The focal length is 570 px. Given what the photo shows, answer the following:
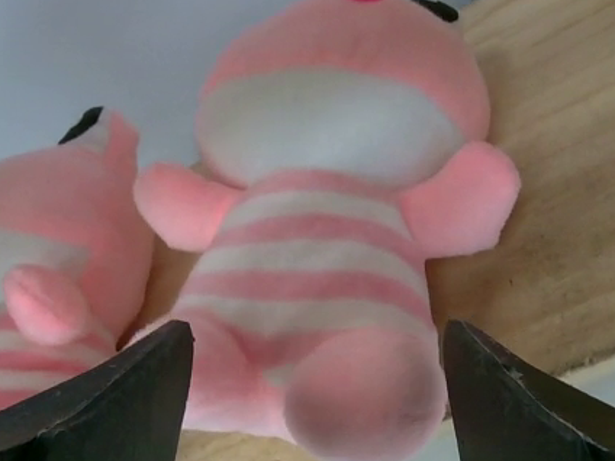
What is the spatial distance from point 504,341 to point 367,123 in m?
0.087

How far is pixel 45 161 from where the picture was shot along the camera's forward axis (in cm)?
24.8

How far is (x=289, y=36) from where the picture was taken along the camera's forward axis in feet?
0.711

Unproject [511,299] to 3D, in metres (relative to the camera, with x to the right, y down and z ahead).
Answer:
(0.071, 0.024, 0.195)

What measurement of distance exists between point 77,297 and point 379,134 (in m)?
0.133

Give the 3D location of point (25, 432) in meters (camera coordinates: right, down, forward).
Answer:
(-0.038, 0.027, 0.076)

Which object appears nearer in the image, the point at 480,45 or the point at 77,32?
the point at 480,45

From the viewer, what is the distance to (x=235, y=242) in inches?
7.24

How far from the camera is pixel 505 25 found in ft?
0.874

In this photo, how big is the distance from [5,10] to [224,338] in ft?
1.281

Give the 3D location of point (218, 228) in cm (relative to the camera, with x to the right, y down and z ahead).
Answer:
(-3.1, -0.1, 20.0)

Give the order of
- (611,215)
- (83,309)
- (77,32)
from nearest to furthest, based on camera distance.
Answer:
1. (611,215)
2. (83,309)
3. (77,32)

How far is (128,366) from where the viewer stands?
0.349 ft

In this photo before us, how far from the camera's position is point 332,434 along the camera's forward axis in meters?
0.140

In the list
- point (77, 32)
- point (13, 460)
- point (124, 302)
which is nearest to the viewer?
point (13, 460)

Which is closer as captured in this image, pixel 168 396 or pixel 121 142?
pixel 168 396

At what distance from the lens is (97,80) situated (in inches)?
19.23

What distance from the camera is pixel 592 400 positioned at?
0.293 ft

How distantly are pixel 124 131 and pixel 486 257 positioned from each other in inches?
7.02

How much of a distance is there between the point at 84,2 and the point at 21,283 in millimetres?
320

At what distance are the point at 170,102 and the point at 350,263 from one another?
405mm

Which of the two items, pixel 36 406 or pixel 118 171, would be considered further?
pixel 118 171

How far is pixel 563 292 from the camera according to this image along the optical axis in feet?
0.613
